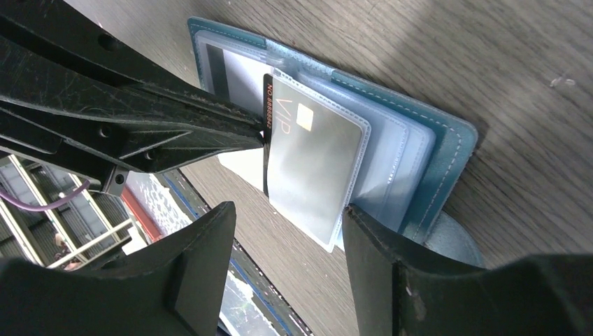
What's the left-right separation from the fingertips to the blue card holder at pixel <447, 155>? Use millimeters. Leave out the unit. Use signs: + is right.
54
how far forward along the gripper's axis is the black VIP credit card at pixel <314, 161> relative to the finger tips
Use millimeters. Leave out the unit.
14
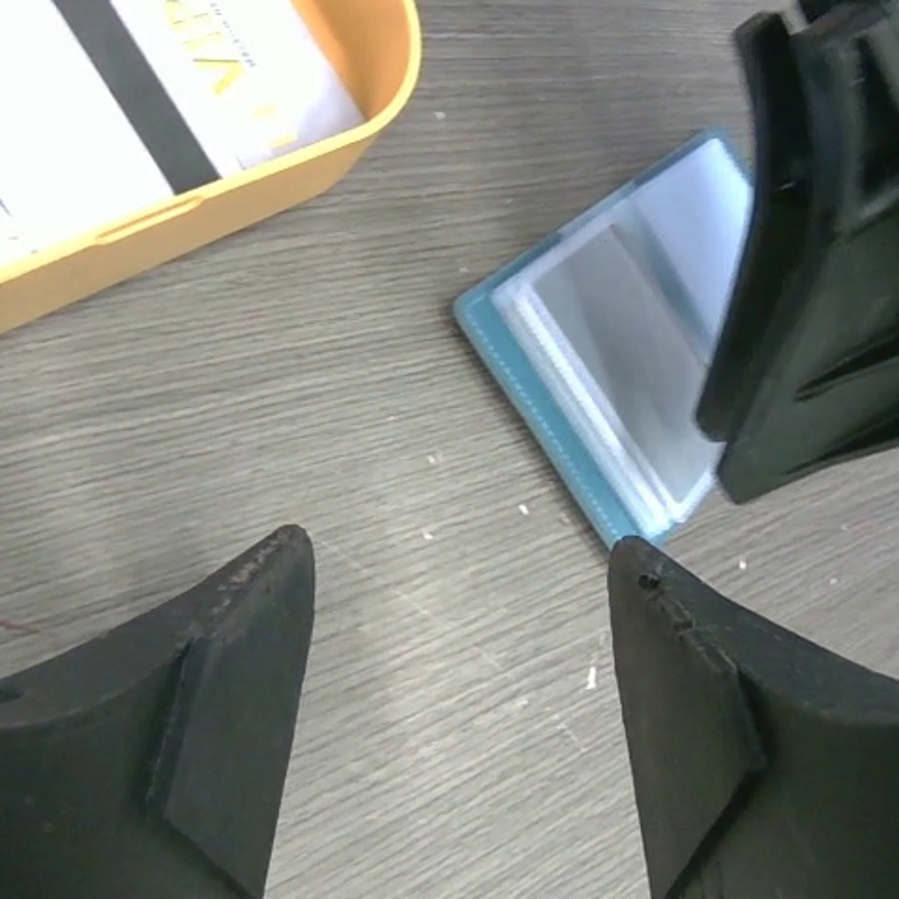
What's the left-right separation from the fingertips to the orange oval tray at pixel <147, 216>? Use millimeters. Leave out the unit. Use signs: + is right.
-66
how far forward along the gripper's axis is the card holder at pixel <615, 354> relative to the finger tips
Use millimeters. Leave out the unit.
112
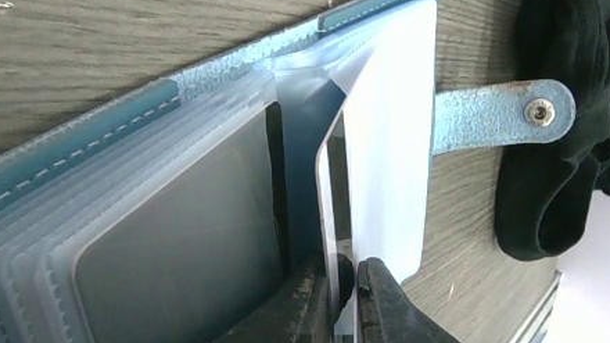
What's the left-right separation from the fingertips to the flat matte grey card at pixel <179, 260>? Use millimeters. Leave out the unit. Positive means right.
-25
